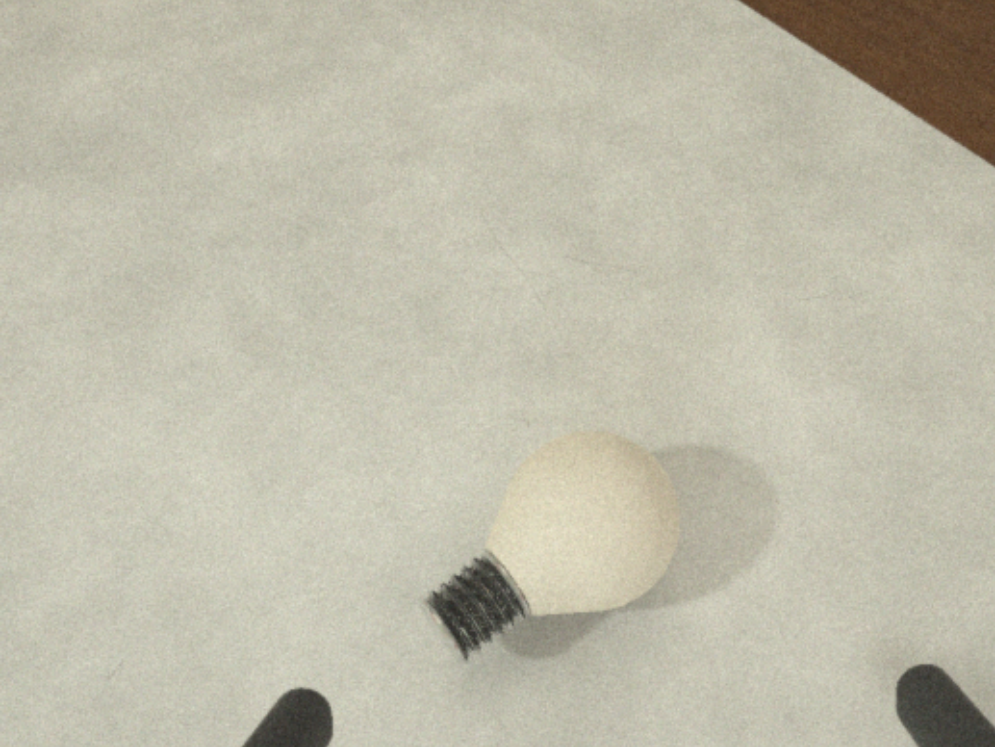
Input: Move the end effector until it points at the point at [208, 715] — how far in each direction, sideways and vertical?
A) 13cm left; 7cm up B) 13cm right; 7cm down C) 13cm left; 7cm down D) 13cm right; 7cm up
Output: C
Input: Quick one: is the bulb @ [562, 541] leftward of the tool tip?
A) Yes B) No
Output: A
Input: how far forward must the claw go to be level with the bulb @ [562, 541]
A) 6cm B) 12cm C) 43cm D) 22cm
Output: B
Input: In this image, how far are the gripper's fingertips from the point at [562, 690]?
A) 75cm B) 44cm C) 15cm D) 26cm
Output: C
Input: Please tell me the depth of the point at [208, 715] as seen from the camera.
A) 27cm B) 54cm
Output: A
